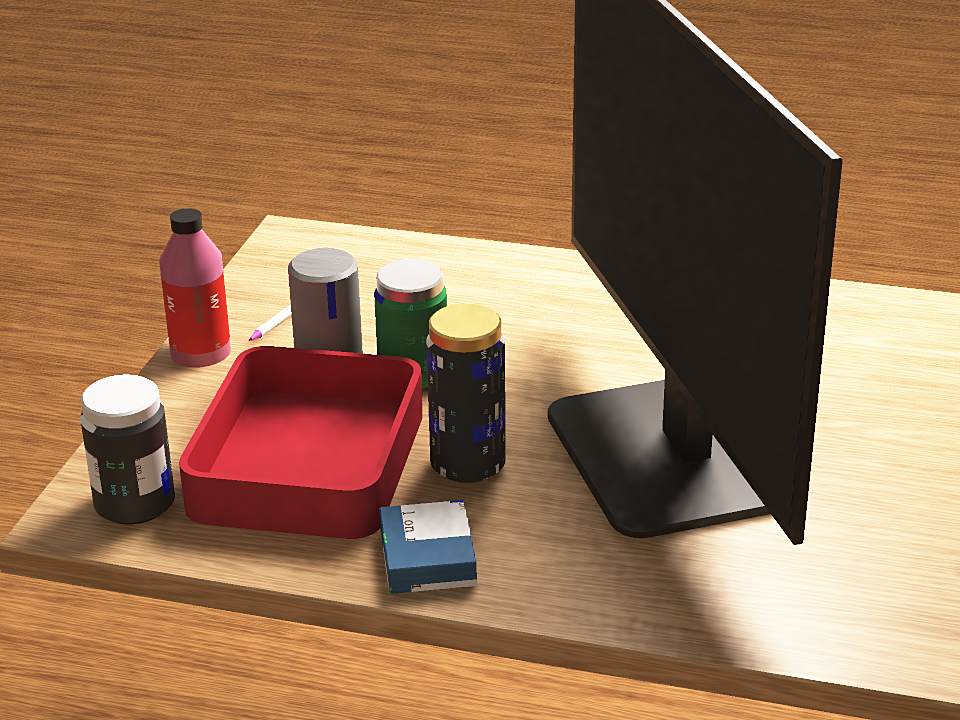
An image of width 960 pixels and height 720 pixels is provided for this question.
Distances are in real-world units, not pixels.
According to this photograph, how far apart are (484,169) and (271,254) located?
1.839 meters

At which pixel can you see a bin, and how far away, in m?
(303, 440), 1.635 m

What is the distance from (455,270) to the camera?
6.284 ft

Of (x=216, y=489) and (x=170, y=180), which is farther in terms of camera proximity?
(x=170, y=180)

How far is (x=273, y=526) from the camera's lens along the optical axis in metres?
1.519

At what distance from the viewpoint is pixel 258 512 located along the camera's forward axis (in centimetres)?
151.4

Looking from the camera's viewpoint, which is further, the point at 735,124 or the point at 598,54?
the point at 598,54

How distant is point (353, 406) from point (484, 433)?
0.183 m

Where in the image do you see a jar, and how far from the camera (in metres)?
(127,449), 1.487 metres

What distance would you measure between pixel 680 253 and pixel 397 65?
2.858 m

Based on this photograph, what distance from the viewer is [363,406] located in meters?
1.683

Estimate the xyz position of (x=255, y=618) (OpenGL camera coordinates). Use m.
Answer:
(-0.317, -0.365, -2.511)

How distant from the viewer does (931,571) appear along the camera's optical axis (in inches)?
57.65

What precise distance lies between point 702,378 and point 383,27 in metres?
3.133

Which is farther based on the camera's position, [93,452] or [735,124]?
[93,452]

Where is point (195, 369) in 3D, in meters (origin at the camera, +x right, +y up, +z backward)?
(-0.280, -0.009, -1.749)

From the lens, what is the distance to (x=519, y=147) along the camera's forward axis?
384.4 centimetres

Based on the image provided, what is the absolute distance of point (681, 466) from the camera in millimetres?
1580

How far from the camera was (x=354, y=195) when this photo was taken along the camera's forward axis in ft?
11.993
